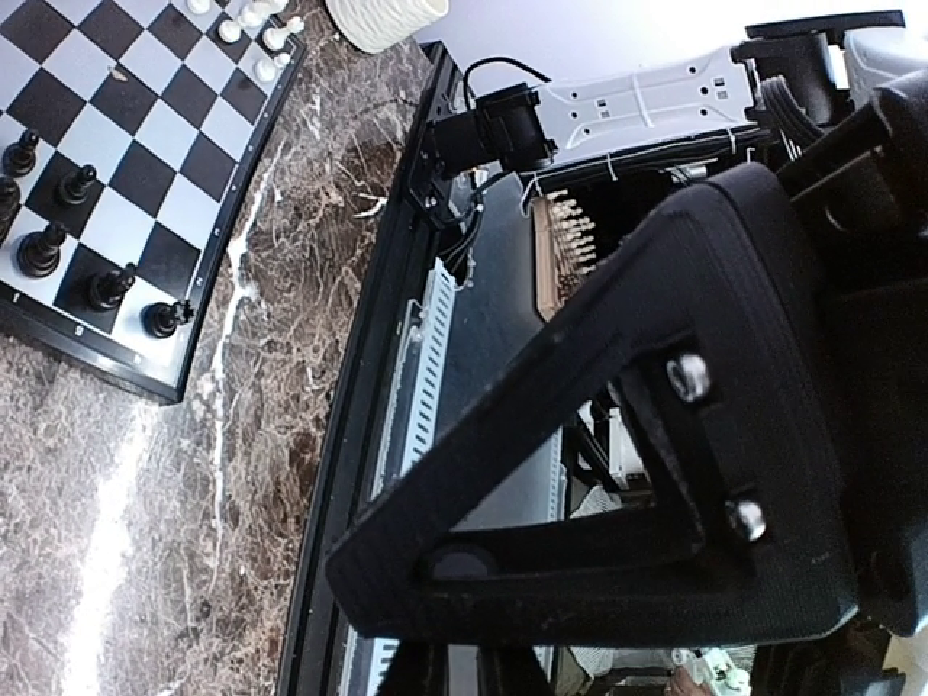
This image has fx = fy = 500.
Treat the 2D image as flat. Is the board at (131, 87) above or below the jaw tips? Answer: Above
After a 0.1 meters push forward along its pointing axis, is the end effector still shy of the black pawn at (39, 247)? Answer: No
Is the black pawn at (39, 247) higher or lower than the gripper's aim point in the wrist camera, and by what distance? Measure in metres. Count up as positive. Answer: 0.065
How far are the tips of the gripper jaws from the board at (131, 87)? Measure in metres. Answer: 0.269
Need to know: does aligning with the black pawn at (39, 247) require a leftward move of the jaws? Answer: Yes
